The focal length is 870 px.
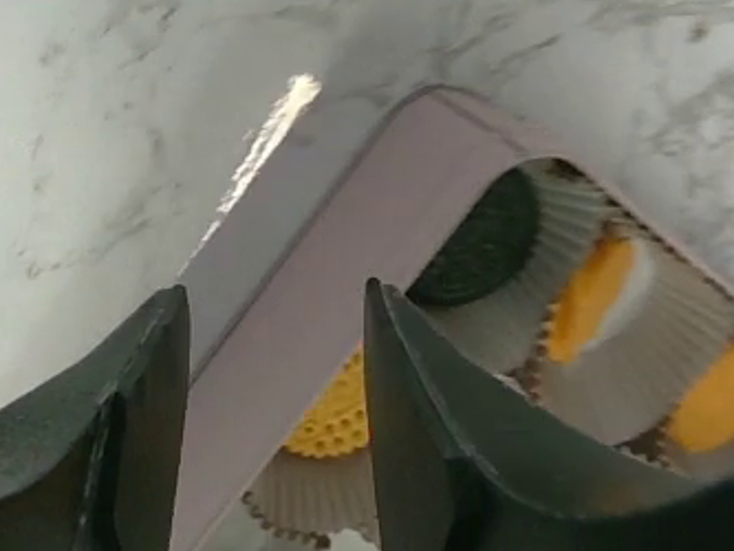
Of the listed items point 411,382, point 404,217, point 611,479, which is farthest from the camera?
point 404,217

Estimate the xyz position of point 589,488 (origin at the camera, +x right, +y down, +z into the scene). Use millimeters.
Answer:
(17, 17, 72)

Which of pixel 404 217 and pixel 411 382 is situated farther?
pixel 404 217

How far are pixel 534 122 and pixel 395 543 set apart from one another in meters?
0.168

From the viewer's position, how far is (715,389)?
0.288 meters

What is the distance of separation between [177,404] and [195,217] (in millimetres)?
109

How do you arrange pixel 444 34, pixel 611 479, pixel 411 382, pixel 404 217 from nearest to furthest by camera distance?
pixel 611 479
pixel 411 382
pixel 404 217
pixel 444 34

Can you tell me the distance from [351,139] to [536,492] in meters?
0.177

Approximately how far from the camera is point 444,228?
193 millimetres

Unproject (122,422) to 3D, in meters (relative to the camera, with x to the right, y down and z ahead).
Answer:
(-0.026, 0.015, 0.089)

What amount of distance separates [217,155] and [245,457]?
0.258ft

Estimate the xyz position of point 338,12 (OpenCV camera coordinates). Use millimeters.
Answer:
(-8, -69, 221)

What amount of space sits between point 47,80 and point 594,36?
0.497 ft

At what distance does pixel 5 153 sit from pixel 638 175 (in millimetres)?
186

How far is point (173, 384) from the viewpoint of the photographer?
0.128 m

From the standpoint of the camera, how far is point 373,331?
5.31 inches

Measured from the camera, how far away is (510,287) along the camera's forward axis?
24.6 cm

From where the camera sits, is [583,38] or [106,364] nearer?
[106,364]

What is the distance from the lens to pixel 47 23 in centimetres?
19.9

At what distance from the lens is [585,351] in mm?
283

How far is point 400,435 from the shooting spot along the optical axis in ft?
0.354

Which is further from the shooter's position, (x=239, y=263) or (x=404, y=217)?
(x=239, y=263)

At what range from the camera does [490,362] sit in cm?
24.7
